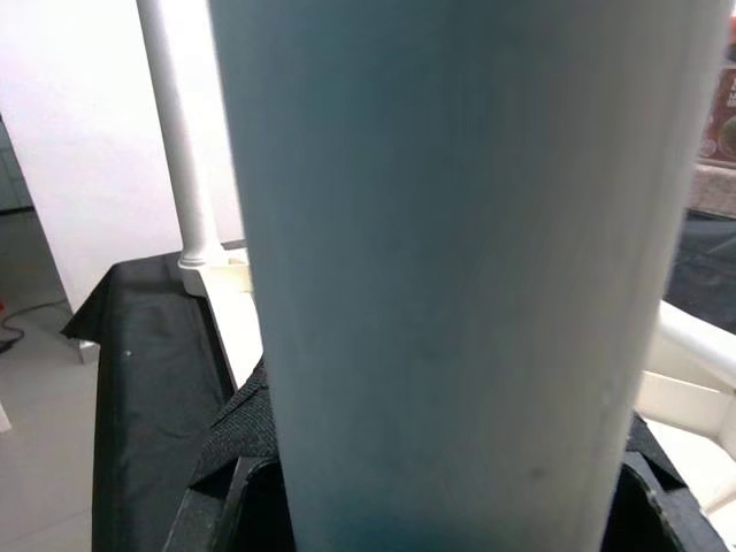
The point at (254, 260) has a depth from the camera of 2 inches.
From where the picture was taken, the leg at (459, 276) is about 2 inches away.
The z-distance from the camera to the point at (487, 407) is 2 inches.
